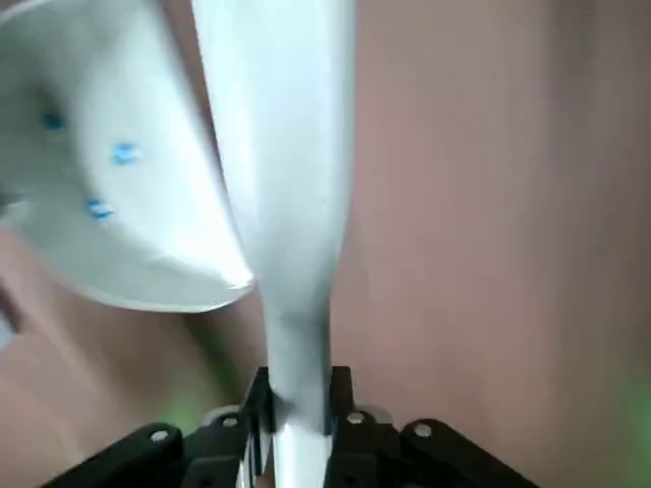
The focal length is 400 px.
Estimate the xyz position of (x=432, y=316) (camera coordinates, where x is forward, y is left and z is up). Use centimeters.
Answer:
(46.1, -12.4, -8.3)

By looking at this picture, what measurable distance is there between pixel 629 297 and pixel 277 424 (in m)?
0.419

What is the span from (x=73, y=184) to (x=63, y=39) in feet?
0.451

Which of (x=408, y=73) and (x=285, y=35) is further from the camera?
(x=408, y=73)

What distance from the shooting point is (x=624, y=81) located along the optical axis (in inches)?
12.13

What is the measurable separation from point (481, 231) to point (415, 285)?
0.310ft

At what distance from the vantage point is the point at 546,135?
33.8cm

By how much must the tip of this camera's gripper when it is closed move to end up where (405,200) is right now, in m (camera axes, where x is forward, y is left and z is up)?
(0.238, -0.087, 0.100)

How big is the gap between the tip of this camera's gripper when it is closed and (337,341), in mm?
361

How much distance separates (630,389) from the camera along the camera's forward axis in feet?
1.511

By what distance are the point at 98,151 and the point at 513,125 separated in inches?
15.59

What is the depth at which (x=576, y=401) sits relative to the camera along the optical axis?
19.10 inches

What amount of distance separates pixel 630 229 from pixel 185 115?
1.393ft

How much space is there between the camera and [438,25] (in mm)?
312

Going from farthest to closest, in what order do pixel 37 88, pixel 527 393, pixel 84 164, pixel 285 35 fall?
pixel 527 393
pixel 84 164
pixel 37 88
pixel 285 35

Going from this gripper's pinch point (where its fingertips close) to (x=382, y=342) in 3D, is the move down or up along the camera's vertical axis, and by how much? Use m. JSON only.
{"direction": "down", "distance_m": 0.067}

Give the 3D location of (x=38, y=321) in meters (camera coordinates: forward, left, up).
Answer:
(0.575, 0.425, -0.112)

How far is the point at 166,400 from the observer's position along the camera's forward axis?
623 millimetres

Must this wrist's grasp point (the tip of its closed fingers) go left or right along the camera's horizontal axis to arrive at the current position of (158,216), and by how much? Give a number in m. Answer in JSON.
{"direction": "left", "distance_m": 0.171}

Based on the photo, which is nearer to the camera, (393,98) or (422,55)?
(422,55)

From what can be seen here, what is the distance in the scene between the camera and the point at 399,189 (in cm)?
39.0

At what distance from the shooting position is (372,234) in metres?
0.421

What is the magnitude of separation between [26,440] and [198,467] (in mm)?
952

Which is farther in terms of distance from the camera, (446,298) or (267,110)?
(446,298)

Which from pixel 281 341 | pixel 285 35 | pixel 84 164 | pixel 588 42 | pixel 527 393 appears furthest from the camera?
pixel 527 393

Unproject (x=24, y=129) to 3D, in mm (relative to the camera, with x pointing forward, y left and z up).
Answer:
(365, 282, 109)

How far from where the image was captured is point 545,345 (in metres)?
0.451
